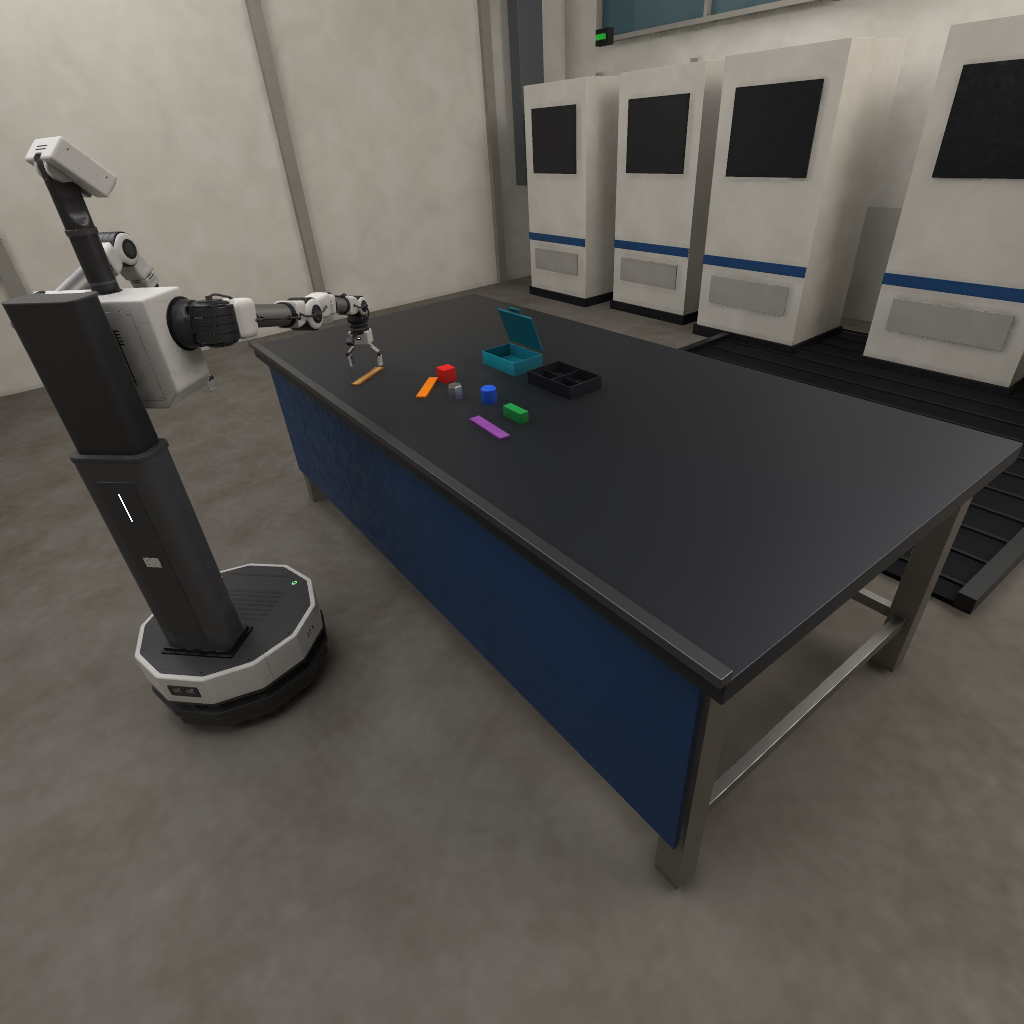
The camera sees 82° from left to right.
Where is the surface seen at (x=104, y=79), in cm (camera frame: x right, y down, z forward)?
(-298.1, -316.4, 432.9)

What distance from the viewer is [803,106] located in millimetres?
3668

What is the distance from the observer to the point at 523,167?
6.312m

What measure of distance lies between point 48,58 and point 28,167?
736mm

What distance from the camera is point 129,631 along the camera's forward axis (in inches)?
90.54

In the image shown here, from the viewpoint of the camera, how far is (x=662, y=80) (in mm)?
4495

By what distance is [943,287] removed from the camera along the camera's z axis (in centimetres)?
355.0

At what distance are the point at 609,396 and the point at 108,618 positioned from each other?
2142 millimetres

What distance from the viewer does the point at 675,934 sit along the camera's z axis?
1337 millimetres

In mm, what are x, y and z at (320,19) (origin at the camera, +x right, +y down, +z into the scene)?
(-1604, -4126, 4957)

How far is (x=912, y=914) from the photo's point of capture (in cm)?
134.0

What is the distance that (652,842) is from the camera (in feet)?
4.950

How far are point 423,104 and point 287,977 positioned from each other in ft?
21.818

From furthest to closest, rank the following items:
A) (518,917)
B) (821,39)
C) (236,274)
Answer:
(236,274)
(821,39)
(518,917)

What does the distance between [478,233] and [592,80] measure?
2.048 m

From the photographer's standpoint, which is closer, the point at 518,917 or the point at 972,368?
the point at 518,917

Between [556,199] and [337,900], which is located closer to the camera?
[337,900]

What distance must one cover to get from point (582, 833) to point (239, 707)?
108.5 centimetres

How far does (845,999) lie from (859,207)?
15.066 ft

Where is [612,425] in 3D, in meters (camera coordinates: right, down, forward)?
(0.293, -0.253, 1.728)

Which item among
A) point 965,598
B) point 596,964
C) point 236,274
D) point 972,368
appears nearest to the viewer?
point 596,964

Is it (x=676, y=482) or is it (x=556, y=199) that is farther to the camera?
(x=556, y=199)

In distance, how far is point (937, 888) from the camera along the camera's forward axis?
1.381 metres
